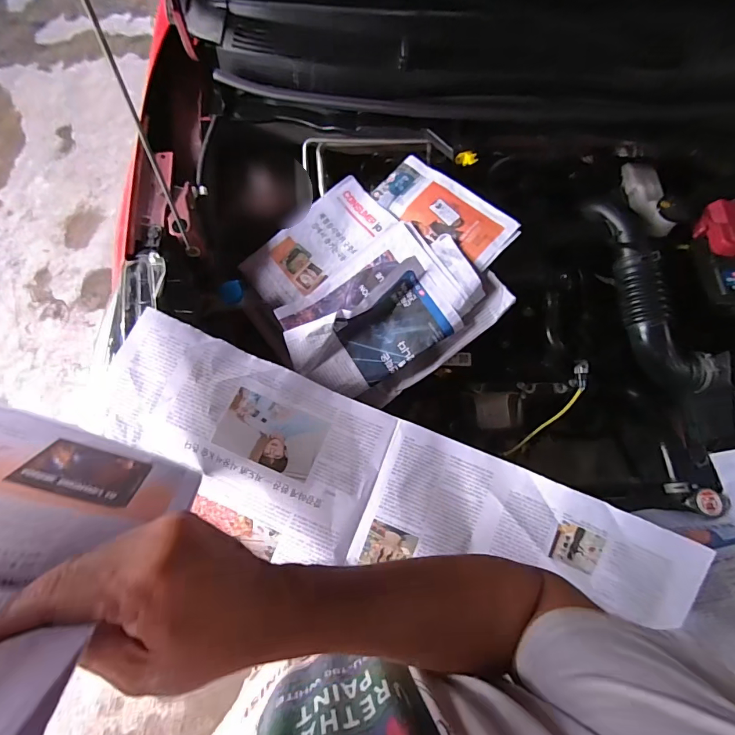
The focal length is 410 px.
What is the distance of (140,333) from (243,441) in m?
0.211

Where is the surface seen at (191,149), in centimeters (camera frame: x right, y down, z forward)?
(-32.3, -40.0, 76.0)

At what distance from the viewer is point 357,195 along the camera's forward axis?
75.7cm

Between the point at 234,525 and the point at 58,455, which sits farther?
the point at 234,525

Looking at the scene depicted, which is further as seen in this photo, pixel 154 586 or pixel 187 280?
pixel 187 280

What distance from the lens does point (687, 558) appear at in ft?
1.541

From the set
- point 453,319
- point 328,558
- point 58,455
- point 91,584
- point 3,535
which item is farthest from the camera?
point 453,319

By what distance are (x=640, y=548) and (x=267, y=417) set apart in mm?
489

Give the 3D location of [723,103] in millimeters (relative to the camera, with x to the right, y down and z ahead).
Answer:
(582, -433, 679)

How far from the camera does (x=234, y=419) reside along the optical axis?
1.811 ft

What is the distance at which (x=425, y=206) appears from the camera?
2.314ft

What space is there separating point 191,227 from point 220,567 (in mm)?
589

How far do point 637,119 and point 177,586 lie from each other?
3.062ft

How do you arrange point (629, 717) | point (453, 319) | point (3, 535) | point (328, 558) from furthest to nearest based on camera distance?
point (453, 319) > point (328, 558) > point (3, 535) > point (629, 717)

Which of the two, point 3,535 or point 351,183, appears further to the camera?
point 351,183

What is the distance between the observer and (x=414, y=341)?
650mm

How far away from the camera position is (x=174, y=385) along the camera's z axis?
555 millimetres

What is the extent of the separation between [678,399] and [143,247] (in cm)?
92.3

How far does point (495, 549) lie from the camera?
0.539m

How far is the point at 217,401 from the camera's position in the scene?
1.819 ft

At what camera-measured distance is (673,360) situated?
0.687 meters

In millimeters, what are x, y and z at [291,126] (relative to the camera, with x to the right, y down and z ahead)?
(-139, -438, 754)

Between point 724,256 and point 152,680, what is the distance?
95.7cm
